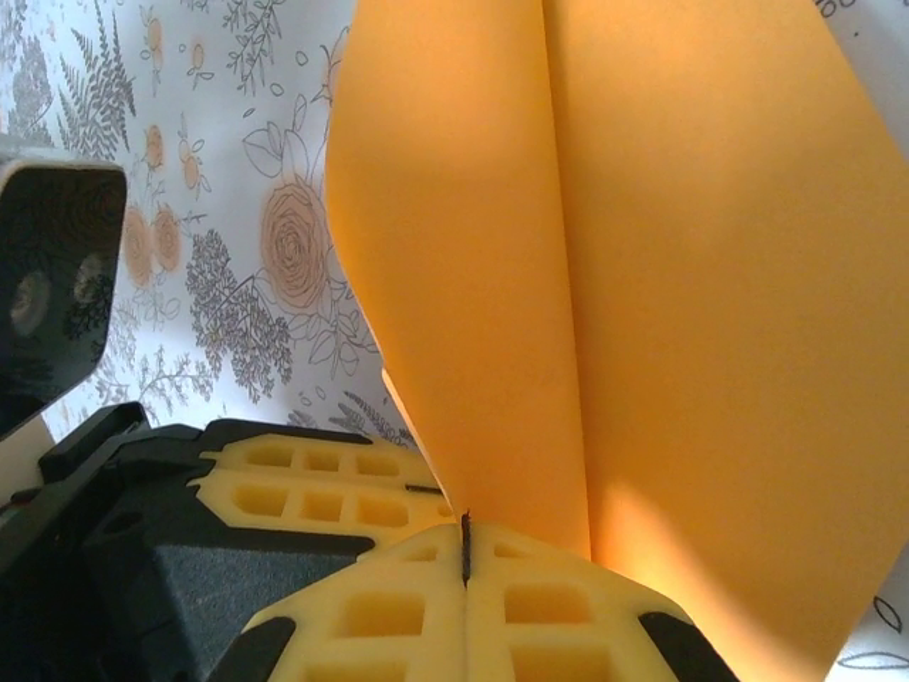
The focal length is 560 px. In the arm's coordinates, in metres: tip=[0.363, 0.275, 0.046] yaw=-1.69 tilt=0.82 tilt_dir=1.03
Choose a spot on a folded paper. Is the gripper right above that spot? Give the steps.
Folded paper: pixel (625, 284)
Where the gripper would land: (536, 513)
Offset right in the image ≈ 0.013 m
Offset up in the image ≈ 0.044 m
Image right, in the arm's axes = (cos(yaw), sin(yaw)) = (cos(-1.69), sin(-1.69)) = (-0.119, -0.993)
Image up, in the arm's axes = (-sin(yaw), cos(yaw)) = (0.993, -0.119)
Move = offset right × image right + offset up × image up = 0.013 × (-0.119, -0.993) + 0.044 × (0.993, -0.119) = (0.042, -0.018) m
New position = tip + move = (0.363, 0.275) + (0.042, -0.018) = (0.405, 0.257) m
Length of the move = √(0.042² + (-0.018)²) = 0.046 m
Lined up (within 0.02 m)? 0.046 ≥ 0.02, so no
